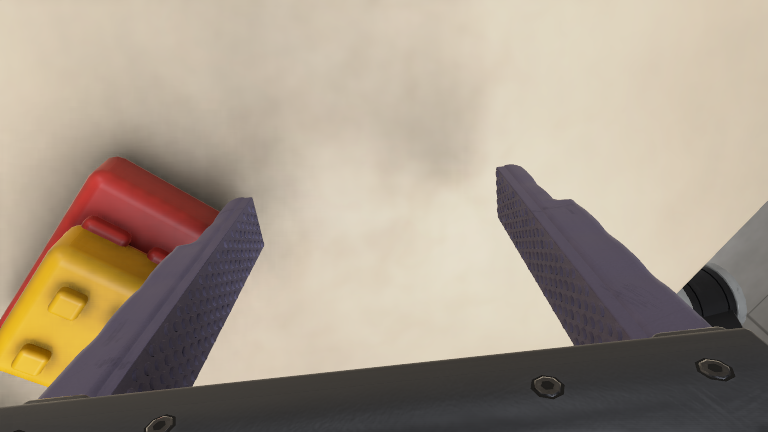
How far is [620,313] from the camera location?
10.1 cm

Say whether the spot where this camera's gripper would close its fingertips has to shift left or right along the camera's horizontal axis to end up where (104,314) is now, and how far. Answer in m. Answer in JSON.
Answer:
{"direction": "left", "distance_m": 0.101}

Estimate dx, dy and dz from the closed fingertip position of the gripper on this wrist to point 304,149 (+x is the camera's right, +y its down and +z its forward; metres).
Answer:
(-0.035, -0.028, 0.018)

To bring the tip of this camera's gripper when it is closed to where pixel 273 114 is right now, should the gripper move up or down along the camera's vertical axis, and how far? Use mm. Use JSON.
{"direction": "up", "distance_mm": 43}

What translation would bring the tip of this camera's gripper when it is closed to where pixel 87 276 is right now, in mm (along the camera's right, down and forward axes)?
(-103, 26, -39)

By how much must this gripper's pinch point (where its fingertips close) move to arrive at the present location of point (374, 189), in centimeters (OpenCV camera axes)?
(-0.2, -1.0, 3.4)

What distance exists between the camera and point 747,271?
135.6cm

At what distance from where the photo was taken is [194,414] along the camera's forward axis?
0.241 feet

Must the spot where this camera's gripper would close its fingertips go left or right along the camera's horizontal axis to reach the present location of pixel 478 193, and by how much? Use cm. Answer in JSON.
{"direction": "right", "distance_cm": 5.4}

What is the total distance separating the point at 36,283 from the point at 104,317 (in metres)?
0.025

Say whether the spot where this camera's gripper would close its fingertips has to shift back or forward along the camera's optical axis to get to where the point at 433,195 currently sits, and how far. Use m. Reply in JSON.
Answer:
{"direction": "forward", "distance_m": 0.042}

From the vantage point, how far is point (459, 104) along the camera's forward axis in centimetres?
23.4

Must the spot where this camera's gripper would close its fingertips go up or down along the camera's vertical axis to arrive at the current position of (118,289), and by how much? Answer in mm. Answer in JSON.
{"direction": "down", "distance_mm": 31}

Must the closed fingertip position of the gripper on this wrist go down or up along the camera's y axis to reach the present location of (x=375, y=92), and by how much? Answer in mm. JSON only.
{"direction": "up", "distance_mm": 54}

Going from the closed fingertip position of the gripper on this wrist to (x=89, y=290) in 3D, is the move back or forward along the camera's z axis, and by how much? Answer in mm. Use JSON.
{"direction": "back", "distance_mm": 37}

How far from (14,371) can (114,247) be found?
0.188 ft

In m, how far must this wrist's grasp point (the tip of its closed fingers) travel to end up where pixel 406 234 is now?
0.052

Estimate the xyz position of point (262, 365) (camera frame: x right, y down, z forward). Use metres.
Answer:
(-0.069, 0.085, 0.269)

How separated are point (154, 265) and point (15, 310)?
1.86 inches

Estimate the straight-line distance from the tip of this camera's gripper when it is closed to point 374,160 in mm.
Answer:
36
